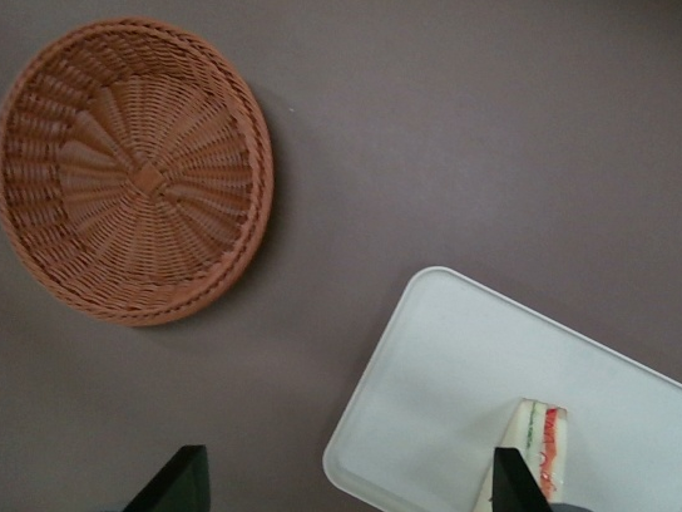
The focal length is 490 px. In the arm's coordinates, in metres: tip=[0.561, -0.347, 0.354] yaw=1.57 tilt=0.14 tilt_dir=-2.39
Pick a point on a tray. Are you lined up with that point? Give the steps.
Tray: at (425, 403)
Where the gripper would land: (410, 326)
Error right in the image ~ 0.015 m
Error up in the image ~ -0.083 m
Image right, in the arm's axes = (cos(yaw), sin(yaw)) = (cos(1.57), sin(1.57)) = (0.001, 1.000)
Image up, in the arm's axes = (-sin(yaw), cos(yaw)) = (-1.000, 0.001)
Move = error right * image right + error up * image up = 0.015 * (0.001, 1.000) + (-0.083) * (-1.000, 0.001) = (0.083, 0.015) m
Target = tip + move = (0.561, -0.347) + (0.083, 0.015) = (0.644, -0.332) m
Length of the move = sqrt(0.083**2 + 0.015**2) = 0.084 m
Lined up (within 0.02 m)? 0.084 >= 0.02, so no
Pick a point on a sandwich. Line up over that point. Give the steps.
Sandwich: at (538, 444)
Where the gripper would land: (410, 326)
Error right in the image ~ 0.127 m
Error up in the image ~ -0.115 m
Image right, in the arm's axes = (cos(yaw), sin(yaw)) = (cos(1.57), sin(1.57)) = (0.001, 1.000)
Image up, in the arm's axes = (-sin(yaw), cos(yaw)) = (-1.000, 0.001)
Move = error right * image right + error up * image up = 0.127 * (0.001, 1.000) + (-0.115) * (-1.000, 0.001) = (0.115, 0.127) m
Target = tip + move = (0.561, -0.347) + (0.115, 0.127) = (0.676, -0.220) m
Length of the move = sqrt(0.115**2 + 0.127**2) = 0.171 m
Lined up already (within 0.02 m)? 0.171 >= 0.02, so no
